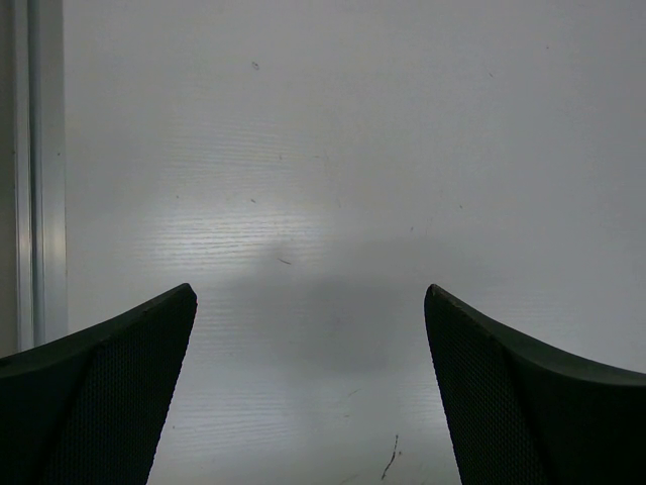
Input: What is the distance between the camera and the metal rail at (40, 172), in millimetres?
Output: 318mm
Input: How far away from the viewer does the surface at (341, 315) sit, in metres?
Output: 0.341m
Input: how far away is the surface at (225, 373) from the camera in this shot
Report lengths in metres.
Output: 0.328m
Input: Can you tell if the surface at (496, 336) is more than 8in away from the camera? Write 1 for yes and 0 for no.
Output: 0
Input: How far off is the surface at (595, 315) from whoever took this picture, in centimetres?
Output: 37.1cm
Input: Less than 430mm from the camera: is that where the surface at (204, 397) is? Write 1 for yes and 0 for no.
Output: 1
